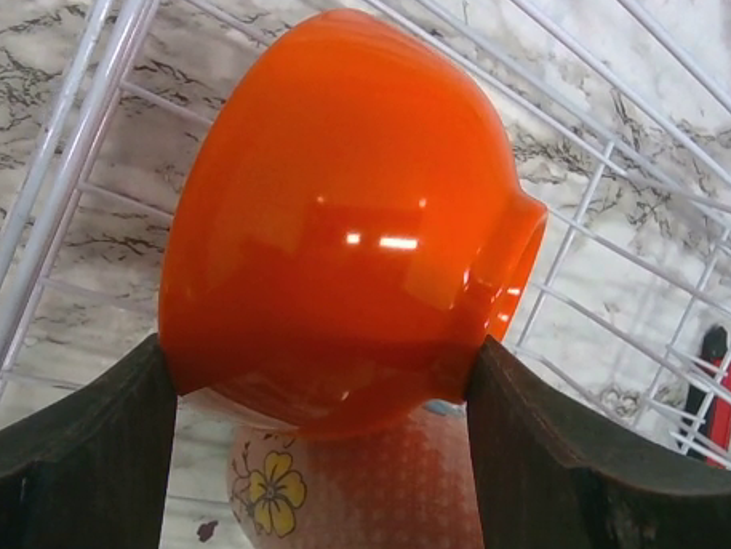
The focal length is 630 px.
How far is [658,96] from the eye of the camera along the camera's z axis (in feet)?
1.055

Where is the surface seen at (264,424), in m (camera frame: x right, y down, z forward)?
(-0.022, 0.033, 0.139)

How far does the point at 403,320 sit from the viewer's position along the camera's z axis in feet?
0.409

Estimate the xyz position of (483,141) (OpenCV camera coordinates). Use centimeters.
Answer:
(2.5, -2.8, 13.5)

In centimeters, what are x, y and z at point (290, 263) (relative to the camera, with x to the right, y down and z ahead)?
(-1.4, -0.2, 11.6)

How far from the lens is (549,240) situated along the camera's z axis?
0.307 metres

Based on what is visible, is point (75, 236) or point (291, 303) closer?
point (291, 303)

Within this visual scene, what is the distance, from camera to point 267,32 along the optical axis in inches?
8.45

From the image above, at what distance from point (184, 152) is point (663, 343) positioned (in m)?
0.302

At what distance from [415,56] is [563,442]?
0.290 feet

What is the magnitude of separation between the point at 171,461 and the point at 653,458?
9.0cm

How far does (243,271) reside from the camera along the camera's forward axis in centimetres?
11.7

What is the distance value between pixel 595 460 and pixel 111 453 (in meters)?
0.069

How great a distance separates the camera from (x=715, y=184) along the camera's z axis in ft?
1.198

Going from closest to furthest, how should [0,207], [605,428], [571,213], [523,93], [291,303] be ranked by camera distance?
[605,428]
[291,303]
[0,207]
[523,93]
[571,213]

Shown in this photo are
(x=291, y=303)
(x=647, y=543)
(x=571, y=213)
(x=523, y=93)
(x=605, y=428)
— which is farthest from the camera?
(x=571, y=213)

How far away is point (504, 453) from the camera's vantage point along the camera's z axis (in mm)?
107

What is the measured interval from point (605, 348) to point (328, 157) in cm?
27.8

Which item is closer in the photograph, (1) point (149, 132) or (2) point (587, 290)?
(1) point (149, 132)

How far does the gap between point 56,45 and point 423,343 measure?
14.4 centimetres

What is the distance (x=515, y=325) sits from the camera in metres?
0.309

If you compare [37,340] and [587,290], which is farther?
[587,290]

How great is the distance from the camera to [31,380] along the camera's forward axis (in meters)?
0.203
